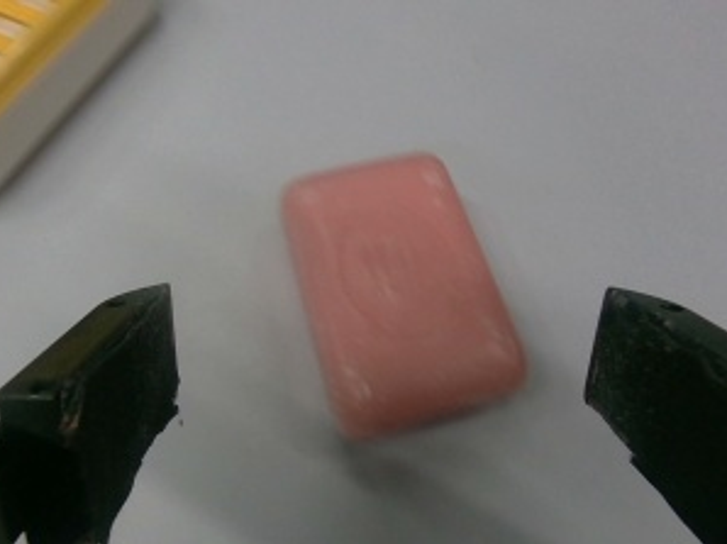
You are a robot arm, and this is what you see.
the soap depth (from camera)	14.3 centimetres.
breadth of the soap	5.2 centimetres.
